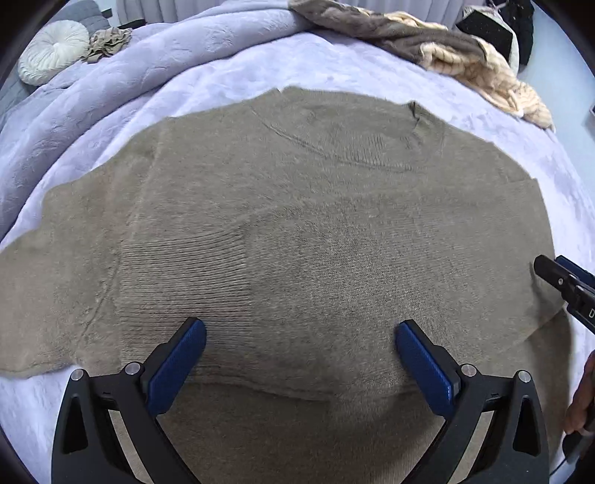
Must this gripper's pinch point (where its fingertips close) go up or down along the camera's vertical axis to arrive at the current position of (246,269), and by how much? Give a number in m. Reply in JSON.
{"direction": "up", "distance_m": 0.027}

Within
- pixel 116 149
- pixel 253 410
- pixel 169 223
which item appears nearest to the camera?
pixel 253 410

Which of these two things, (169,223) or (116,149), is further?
(116,149)

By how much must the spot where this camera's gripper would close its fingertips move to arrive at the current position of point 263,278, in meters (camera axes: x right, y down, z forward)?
(-0.017, -0.023, -0.022)

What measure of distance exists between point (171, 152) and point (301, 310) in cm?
13.1

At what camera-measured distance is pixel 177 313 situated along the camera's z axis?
0.10 metres

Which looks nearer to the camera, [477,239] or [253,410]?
[253,410]

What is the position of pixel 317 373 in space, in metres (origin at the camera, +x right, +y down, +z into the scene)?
(0.009, 0.054, 0.095)

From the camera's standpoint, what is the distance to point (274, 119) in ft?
0.47

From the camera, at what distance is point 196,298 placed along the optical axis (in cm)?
10.0

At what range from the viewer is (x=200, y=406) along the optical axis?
83 mm

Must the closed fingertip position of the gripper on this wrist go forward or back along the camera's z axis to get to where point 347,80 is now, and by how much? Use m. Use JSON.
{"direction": "forward", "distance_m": 0.052}

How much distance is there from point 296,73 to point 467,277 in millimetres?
236

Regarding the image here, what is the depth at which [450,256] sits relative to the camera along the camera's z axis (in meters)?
0.12

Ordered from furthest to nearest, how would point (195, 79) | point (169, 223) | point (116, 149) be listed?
point (195, 79) → point (116, 149) → point (169, 223)

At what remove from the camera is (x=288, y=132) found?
0.463 ft

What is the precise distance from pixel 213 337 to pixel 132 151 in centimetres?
14.7

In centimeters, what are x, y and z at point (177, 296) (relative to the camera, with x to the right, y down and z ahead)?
(-5.9, 2.0, 9.9)

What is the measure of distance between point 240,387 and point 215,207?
3.64 inches

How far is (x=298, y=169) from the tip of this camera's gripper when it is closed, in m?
0.09

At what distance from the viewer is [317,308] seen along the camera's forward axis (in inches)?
4.19

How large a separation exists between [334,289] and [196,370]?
77mm

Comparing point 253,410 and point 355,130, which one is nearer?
point 253,410

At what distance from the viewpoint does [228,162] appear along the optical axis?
0.424ft

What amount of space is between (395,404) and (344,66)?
0.32 meters

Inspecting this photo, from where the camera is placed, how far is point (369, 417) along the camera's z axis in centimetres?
8.8

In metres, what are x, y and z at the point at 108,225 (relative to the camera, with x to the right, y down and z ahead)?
(-0.118, -0.018, 0.106)
